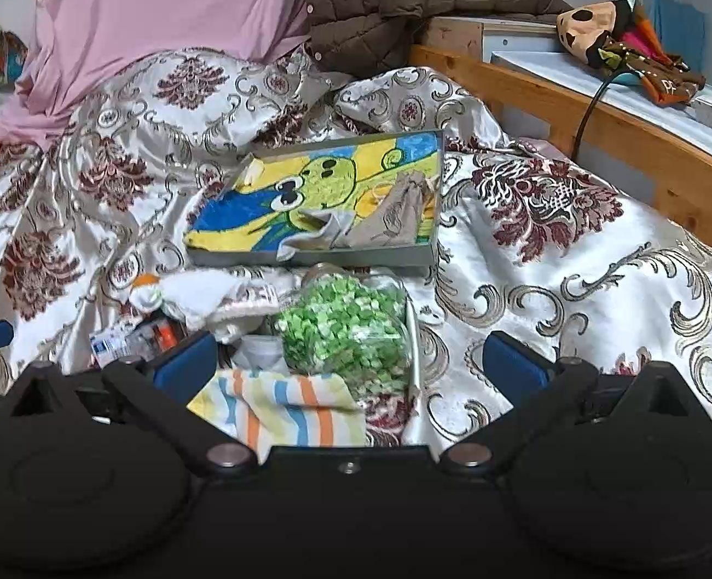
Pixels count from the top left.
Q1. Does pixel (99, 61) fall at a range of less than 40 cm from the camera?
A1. No

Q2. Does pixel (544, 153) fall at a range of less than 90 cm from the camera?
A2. Yes

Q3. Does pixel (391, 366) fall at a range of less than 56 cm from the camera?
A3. Yes

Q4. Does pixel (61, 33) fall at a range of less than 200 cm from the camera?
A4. Yes

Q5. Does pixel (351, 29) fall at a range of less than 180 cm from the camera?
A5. Yes

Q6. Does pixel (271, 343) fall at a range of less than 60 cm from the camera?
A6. Yes

